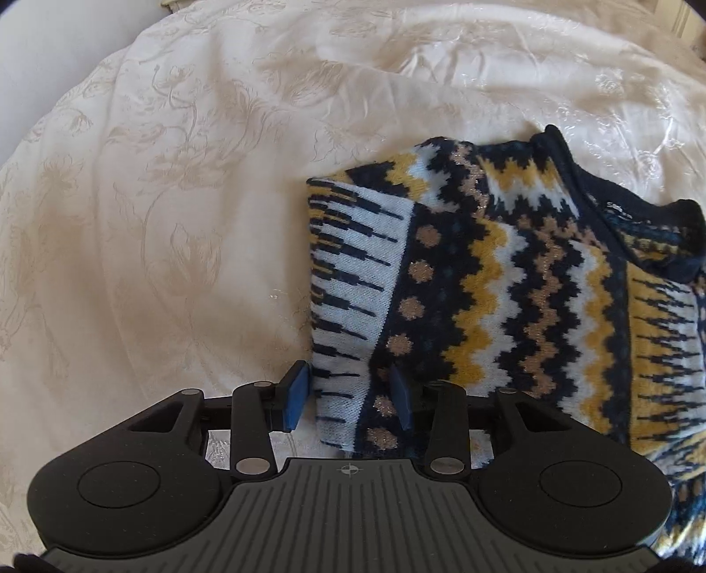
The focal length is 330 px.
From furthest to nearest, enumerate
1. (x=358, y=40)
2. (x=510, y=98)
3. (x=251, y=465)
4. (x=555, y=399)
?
(x=358, y=40) → (x=510, y=98) → (x=555, y=399) → (x=251, y=465)

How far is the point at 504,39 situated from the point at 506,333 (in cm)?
36.4

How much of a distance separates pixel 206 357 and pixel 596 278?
0.704 ft

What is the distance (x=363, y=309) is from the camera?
153mm

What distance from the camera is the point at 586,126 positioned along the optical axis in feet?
0.652

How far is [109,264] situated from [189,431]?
0.505 feet

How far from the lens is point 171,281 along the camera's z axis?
16.3cm

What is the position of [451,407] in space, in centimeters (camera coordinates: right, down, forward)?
(2.9, 3.2, 8.5)

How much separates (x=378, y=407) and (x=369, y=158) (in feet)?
0.450

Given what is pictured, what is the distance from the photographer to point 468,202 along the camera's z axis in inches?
6.51

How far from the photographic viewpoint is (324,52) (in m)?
0.248

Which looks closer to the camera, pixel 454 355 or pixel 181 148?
pixel 454 355

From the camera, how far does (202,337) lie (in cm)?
15.2

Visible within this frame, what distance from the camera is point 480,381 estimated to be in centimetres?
13.8

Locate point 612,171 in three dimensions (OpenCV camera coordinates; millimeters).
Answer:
(213, -98, 186)

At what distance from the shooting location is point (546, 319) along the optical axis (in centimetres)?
14.5

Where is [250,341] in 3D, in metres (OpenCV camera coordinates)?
(-0.048, 0.023, 0.154)

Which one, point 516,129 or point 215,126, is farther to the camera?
point 215,126

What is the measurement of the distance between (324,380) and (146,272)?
0.121 m

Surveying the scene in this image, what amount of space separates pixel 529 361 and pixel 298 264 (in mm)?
126

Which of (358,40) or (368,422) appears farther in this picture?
(358,40)

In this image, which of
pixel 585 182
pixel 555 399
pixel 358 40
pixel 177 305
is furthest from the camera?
pixel 358 40

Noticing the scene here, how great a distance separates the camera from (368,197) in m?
0.161
